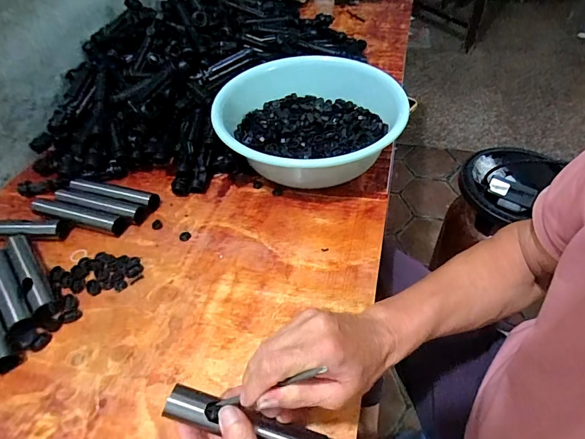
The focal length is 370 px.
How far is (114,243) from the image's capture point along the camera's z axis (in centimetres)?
53.6

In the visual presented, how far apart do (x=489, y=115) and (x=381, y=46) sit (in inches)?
45.03

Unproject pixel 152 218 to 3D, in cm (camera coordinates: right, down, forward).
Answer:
(-19.9, -0.2, 55.8)

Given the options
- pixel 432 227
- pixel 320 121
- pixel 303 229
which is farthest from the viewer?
pixel 432 227

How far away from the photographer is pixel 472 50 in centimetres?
214.5

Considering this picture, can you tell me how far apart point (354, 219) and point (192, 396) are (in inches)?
12.15

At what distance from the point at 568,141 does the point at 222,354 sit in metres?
1.80

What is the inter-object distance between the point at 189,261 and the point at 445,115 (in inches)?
66.20

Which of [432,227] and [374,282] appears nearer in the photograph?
[374,282]

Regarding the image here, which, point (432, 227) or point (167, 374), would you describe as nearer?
point (167, 374)

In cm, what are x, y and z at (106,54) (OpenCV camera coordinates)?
(-31.4, -28.5, 66.4)

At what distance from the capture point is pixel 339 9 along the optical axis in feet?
3.33

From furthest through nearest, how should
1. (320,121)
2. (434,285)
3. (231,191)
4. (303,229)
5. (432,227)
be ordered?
(432,227), (320,121), (231,191), (303,229), (434,285)

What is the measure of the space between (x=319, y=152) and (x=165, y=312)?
0.32m

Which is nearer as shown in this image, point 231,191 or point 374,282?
point 374,282

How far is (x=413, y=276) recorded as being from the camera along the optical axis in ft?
1.98

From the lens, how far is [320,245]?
503 millimetres

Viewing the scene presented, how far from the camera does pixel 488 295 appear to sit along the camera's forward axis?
0.37 metres

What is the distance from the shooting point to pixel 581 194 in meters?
0.27

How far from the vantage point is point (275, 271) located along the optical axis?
48.3cm

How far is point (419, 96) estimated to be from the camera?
6.169 ft

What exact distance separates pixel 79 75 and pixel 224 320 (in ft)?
1.72

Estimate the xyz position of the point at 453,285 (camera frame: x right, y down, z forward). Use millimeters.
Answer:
(168, 69, 368)
